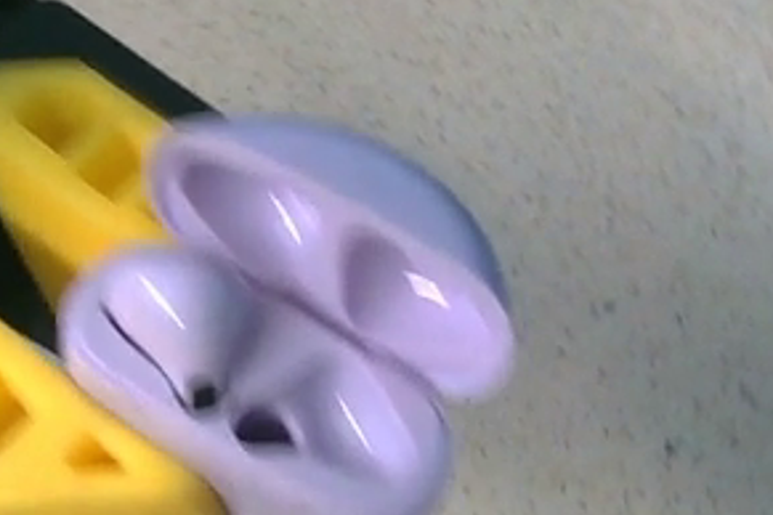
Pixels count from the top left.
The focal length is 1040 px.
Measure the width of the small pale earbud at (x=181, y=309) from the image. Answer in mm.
Probably around 17 mm.

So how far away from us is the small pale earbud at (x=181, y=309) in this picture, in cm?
11.3 cm.

